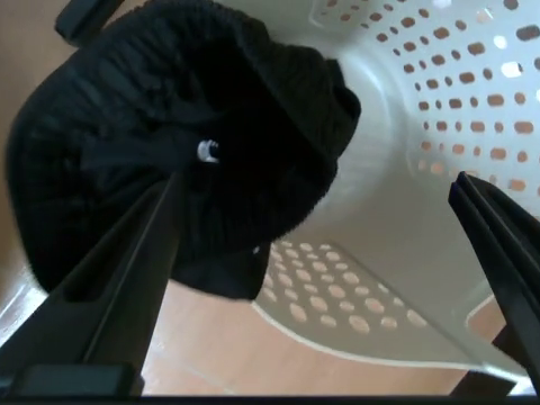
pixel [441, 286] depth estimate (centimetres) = 39
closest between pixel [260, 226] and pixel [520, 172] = pixel [260, 226]
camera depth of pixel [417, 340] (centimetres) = 33
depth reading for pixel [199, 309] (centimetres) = 62
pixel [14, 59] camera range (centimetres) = 50
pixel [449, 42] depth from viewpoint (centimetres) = 42
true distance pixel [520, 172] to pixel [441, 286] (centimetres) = 16
